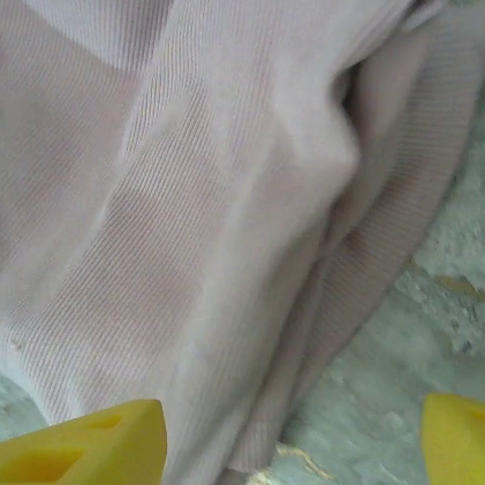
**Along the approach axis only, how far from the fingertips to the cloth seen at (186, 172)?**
Around 8.7 centimetres to go.

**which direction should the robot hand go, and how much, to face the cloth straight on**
Approximately 3.7 centimetres to the left and 2.8 centimetres up.

